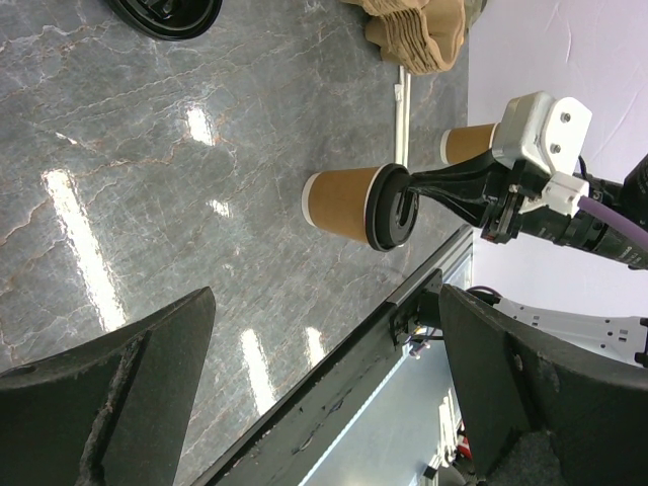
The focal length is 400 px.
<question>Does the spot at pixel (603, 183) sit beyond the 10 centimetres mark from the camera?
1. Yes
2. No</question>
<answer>1</answer>
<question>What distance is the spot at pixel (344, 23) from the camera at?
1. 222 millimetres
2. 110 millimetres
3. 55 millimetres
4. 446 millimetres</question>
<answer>4</answer>
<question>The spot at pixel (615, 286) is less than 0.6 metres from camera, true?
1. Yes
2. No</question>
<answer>2</answer>
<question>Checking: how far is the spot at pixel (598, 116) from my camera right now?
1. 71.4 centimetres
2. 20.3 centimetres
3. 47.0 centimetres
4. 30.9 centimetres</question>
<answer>1</answer>
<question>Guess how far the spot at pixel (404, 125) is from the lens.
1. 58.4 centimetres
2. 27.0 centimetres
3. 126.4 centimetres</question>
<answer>1</answer>
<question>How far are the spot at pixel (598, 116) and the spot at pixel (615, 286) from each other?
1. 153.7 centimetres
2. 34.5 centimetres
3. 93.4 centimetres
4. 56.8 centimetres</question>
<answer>2</answer>
